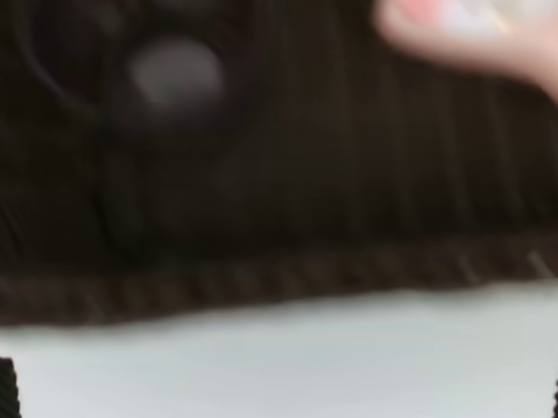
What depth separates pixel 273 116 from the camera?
30.8 centimetres

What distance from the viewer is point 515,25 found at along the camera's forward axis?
11.57 inches

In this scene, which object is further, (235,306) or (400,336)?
(400,336)

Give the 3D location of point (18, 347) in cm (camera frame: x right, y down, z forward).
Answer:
(-8.9, 4.7, 28.6)

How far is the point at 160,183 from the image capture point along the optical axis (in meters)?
0.302

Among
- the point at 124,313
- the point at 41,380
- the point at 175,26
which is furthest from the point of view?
the point at 175,26

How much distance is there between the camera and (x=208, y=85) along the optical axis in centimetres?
31.0

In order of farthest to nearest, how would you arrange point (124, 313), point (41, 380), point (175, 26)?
point (175, 26)
point (41, 380)
point (124, 313)

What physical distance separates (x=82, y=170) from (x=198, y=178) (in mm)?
42

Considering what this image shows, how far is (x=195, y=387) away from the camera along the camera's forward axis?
0.285 m

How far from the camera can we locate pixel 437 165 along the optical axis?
0.996ft

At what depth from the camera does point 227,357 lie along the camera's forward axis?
0.941 ft

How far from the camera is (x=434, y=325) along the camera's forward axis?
29.0 centimetres

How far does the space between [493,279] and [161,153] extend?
148mm

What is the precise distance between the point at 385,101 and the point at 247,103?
52 millimetres

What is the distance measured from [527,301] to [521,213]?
32mm

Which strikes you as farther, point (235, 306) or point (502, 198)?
point (502, 198)

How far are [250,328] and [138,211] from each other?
0.192 ft

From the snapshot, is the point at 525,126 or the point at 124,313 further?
the point at 525,126

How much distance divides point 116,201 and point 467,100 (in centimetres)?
13.5

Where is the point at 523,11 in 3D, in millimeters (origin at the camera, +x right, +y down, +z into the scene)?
(87, -70, 295)

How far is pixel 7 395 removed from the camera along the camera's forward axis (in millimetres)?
115

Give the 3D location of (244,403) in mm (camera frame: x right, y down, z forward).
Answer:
(-12, 66, 284)
